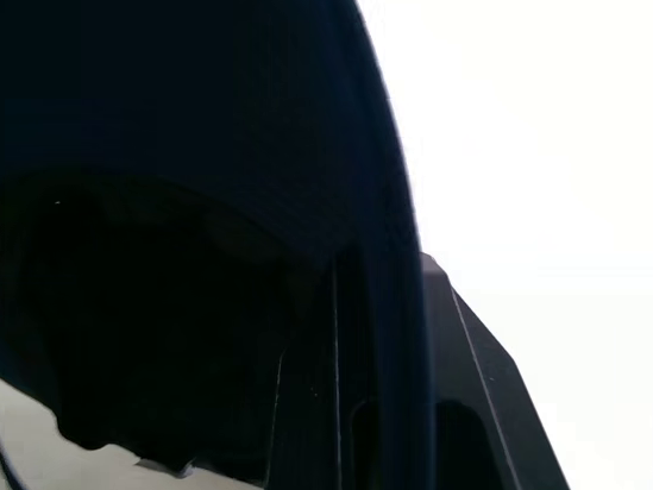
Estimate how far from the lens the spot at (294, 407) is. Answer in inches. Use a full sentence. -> The spot at (294, 407) is at a depth of 2.6 inches.
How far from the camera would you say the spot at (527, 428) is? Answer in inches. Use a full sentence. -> From where the picture was taken, the spot at (527, 428) is about 2.6 inches away.
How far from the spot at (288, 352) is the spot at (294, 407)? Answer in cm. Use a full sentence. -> From the spot at (294, 407) to the spot at (288, 352) it is 0.9 centimeters.
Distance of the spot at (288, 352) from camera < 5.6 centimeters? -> no
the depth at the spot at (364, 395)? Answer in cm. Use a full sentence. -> Seen from the camera, the spot at (364, 395) lies at a depth of 6.6 centimeters.
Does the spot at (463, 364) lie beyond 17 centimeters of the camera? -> no
